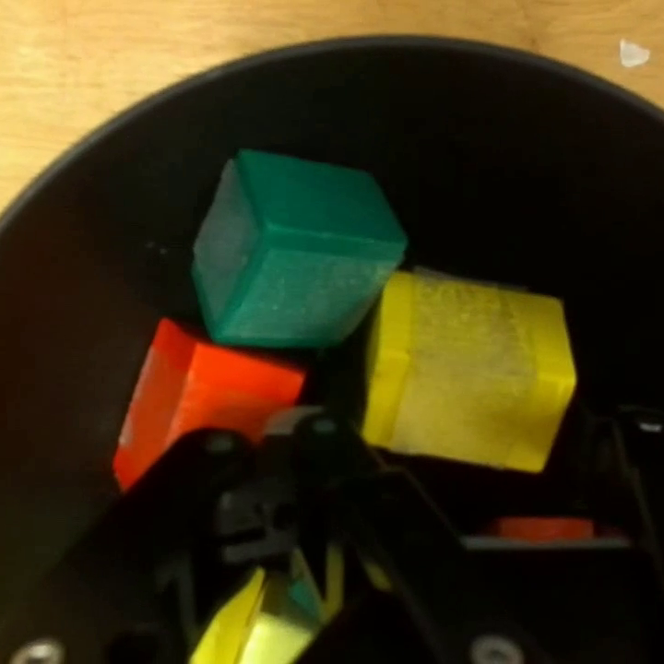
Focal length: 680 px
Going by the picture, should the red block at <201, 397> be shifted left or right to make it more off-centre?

left

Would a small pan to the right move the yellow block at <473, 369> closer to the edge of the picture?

no

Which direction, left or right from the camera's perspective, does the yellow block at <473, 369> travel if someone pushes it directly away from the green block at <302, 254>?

right

